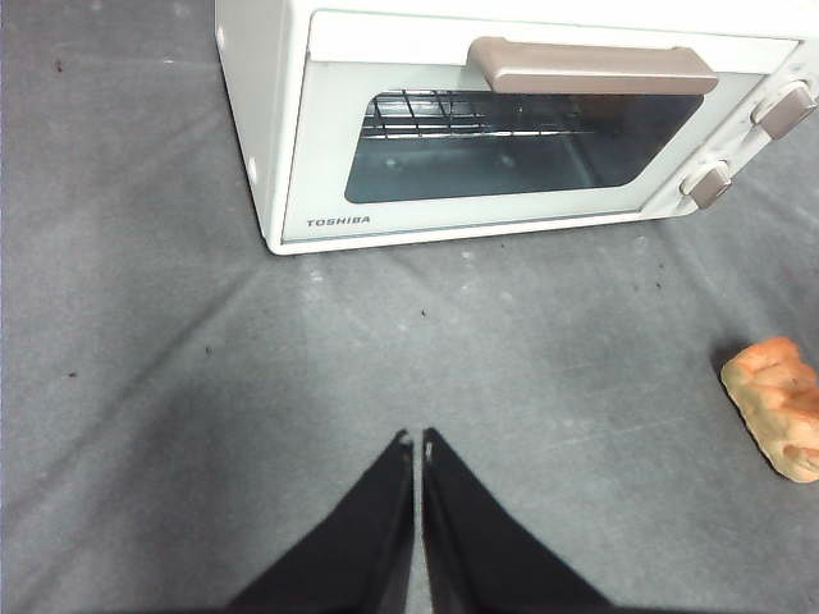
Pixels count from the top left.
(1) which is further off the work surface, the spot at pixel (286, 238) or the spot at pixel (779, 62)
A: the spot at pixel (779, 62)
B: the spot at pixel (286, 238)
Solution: A
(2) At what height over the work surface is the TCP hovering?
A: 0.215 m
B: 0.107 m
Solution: A
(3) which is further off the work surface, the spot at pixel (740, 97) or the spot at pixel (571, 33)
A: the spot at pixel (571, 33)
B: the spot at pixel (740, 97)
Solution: A
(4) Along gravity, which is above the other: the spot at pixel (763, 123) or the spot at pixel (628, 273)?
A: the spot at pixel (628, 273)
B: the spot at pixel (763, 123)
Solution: B
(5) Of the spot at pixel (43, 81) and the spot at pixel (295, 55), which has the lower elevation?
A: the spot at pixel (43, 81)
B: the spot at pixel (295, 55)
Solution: A
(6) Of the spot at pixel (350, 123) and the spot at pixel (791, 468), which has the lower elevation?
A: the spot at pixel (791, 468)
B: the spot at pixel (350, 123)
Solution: A
